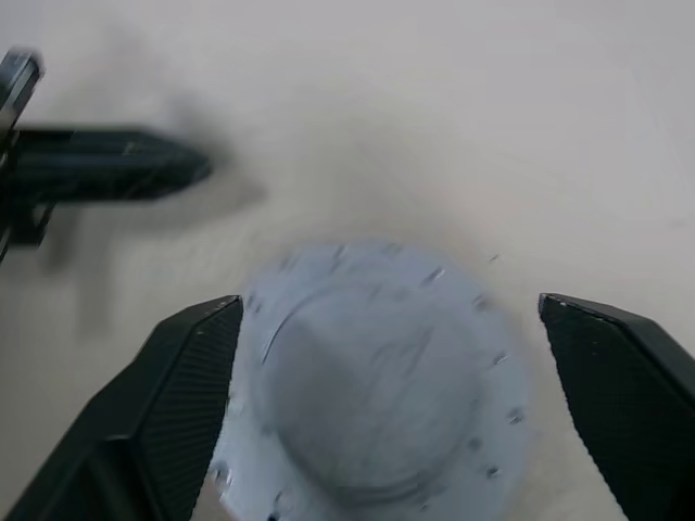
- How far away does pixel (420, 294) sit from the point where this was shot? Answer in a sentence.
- From the lens, pixel (420, 294) is about 137 mm away.
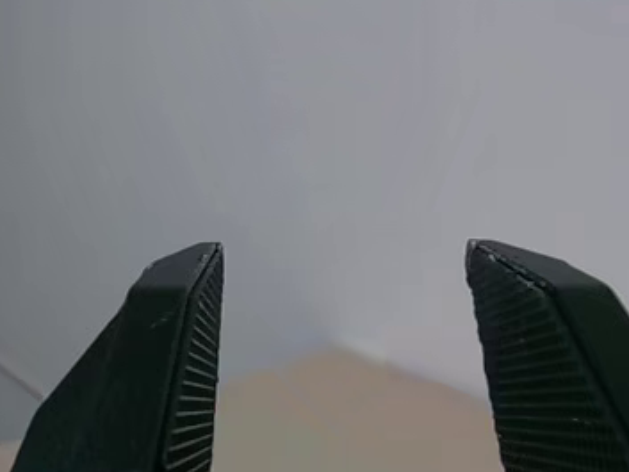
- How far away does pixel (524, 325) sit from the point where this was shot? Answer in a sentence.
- From the lens, pixel (524, 325) is about 83 mm away.
